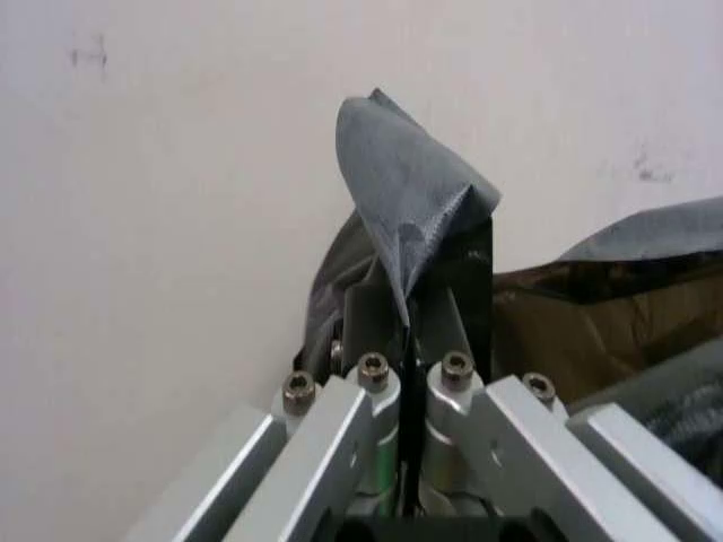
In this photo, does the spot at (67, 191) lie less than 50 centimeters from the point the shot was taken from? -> yes
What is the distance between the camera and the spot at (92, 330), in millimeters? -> 325 millimeters
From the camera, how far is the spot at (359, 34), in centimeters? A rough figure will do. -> 42 centimeters
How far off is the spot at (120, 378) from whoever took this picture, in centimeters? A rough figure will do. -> 34 centimeters
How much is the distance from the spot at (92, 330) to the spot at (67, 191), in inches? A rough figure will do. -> 4 inches
